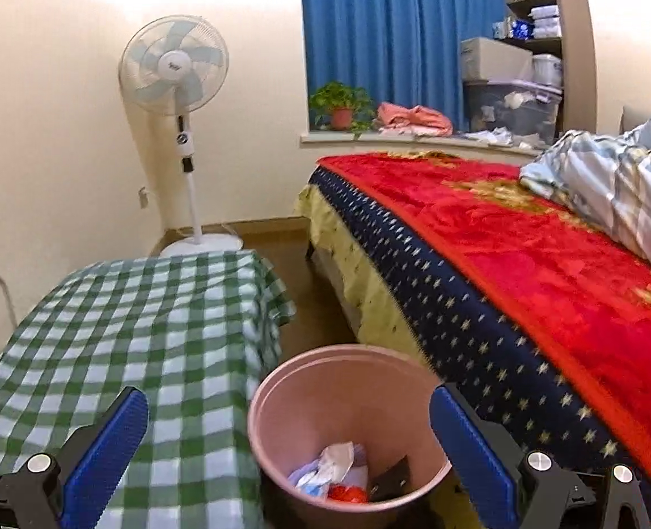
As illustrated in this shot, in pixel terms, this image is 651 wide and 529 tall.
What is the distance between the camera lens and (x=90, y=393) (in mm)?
358

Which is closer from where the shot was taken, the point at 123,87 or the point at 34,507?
the point at 34,507

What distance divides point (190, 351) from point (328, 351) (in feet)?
0.631

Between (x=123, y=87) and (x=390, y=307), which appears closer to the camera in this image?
(x=390, y=307)

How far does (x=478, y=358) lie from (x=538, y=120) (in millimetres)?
2301

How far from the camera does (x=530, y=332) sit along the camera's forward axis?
0.289 m

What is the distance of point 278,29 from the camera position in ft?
4.628

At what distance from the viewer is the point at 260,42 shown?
1.417 metres

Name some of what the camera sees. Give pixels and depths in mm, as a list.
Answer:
- standing fan [180, 93]: 1216 mm
- pink bin [347, 427]: 511 mm
- plant [342, 101]: 1802 mm

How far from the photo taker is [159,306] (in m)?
0.560

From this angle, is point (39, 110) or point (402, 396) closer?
point (402, 396)

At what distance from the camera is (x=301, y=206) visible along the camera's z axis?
4.467ft

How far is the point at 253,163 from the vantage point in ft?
5.435

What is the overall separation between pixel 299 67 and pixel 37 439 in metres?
1.729

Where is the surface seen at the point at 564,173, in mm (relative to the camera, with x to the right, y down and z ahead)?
(643, -254, 750)

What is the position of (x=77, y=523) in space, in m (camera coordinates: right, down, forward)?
(-0.055, 0.058, 0.047)

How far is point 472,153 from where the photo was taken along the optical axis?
6.076ft

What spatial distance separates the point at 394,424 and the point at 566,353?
298 mm
